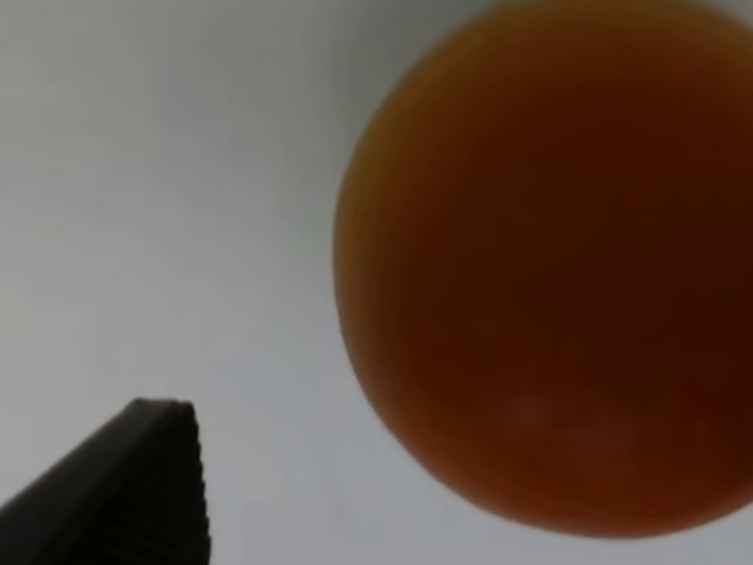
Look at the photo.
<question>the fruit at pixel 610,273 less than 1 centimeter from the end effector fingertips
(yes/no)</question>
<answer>No.</answer>
